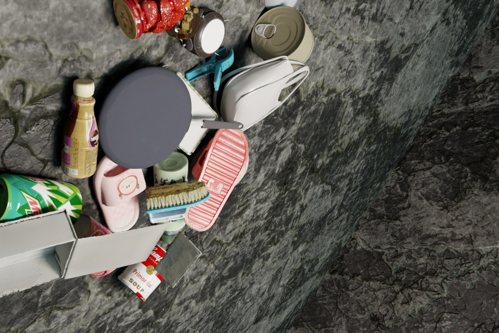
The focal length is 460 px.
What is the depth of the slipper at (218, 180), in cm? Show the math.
Edge pixels: (242, 132), (185, 223)
Real size across the view ≈ 24.2 cm
Size in the image = sqrt((242 - 185)^2 + (223 - 132)^2) = 107 px
Distance from the camera = focal length * real size / size in the image = 460 * 24.2 / 107 = 104.0 cm
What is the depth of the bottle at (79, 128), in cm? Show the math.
Edge pixels: (85, 79), (77, 178)
Real size across the view ≈ 16.7 cm
Size in the image = sqrt((85 - 77)^2 + (178 - 79)^2) = 99 px
Distance from the camera = focal length * real size / size in the image = 460 * 16.7 / 99 = 77.6 cm
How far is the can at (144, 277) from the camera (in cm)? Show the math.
Edge pixels: (165, 250), (130, 289)
Real size across the view ≈ 12.6 cm
Size in the image = sqrt((165 - 130)^2 + (289 - 250)^2) = 52 px
Distance from the camera = focal length * real size / size in the image = 460 * 12.6 / 52 = 111.5 cm
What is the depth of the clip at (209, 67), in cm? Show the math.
Edge pixels: (186, 78), (232, 49)
Real size across the view ≈ 11.5 cm
Size in the image = sqrt((232 - 186)^2 + (78 - 49)^2) = 54 px
Distance from the camera = focal length * real size / size in the image = 460 * 11.5 / 54 = 98.0 cm
